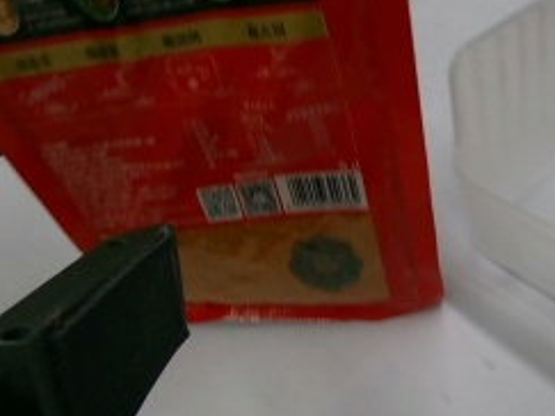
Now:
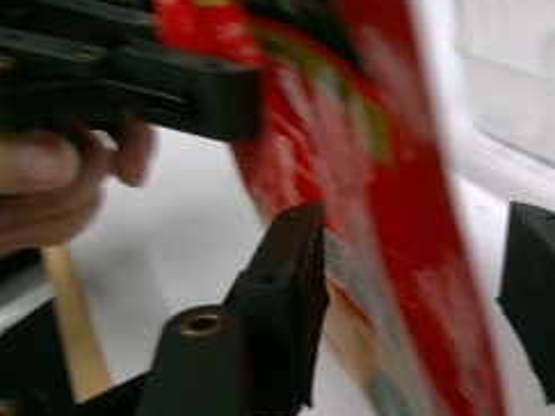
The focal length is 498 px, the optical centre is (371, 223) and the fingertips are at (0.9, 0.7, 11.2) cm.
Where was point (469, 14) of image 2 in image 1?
[469, 129]
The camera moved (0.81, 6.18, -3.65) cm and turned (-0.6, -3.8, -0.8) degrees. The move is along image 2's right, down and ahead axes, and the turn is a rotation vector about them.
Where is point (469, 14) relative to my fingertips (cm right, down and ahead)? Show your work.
Match in image 1: (469, 129)
Lens distortion: small
With the camera's turn undone = (469, 129) rotated by (0.6, 3.8, 0.8) degrees = (505, 124)
Shift in y = 124 − 14 = 110 px
Pixels from centre = 124 − 223 = -99 px
Depth = (focal length × move down − pixels from centre × move ahead) / shift = (498 × 6.18 − (-99) × (-3.65)) / 110 = (3077.64 − 361.35) / 110 = 2716.29 / 110 = 24.7 cm
Right of the camera = (x − centre x) × depth / focal length = (469 − 371) × 24.7 / 498 = 4.9 cm
Down from the camera = (y − centre y) × depth / focal length = (14 − 223) × 24.7 / 498 = -10.4 cm
Offset = (right, down, depth) − fingertips = (4.9, -10.4, 24.7) − (0.9, 0.7, 11.2) = (4.0, -11.1, 13.5) cm
Between the fingers? no
